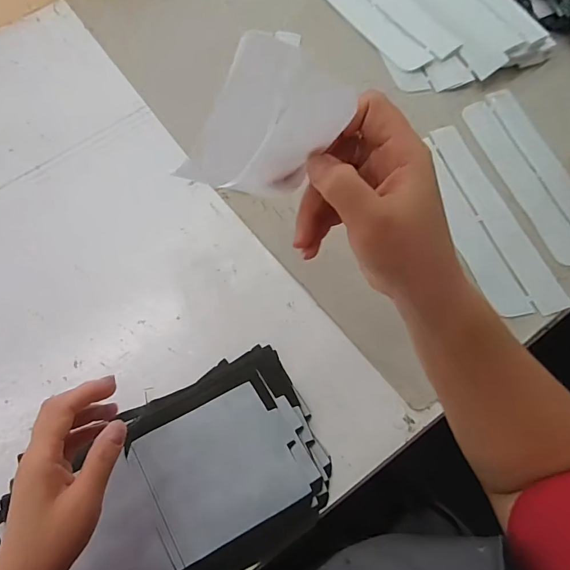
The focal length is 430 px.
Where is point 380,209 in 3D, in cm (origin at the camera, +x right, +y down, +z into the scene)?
(4.5, -3.5, 22.9)

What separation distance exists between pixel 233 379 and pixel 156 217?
0.20m

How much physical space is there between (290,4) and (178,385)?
0.50 metres

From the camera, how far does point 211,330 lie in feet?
1.32

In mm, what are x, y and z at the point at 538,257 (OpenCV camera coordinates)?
(249, -21, 482)

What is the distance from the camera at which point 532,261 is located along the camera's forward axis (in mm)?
478

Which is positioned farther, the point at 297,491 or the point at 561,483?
the point at 297,491

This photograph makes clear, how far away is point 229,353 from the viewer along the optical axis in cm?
39.2

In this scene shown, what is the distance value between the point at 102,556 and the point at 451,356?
11.52 inches

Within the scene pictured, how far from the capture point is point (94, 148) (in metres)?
0.48

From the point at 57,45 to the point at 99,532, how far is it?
1.834 ft

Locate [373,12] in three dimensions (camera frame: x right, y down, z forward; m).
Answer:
(0.100, -0.328, 0.604)

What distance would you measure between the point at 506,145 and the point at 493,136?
0.67 inches

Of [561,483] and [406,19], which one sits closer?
[561,483]

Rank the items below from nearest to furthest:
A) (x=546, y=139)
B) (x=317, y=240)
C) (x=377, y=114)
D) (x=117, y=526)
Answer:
(x=377, y=114) → (x=317, y=240) → (x=117, y=526) → (x=546, y=139)

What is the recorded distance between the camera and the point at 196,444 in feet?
1.10

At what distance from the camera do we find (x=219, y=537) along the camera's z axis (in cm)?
30.6

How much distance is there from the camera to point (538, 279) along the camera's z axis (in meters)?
0.47

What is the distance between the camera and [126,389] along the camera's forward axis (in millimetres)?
361

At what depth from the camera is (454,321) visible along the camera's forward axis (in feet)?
0.88

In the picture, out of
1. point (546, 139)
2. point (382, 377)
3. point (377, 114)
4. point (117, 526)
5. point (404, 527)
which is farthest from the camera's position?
point (546, 139)

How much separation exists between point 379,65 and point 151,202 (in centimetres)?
32.5

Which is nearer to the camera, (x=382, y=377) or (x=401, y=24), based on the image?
(x=382, y=377)
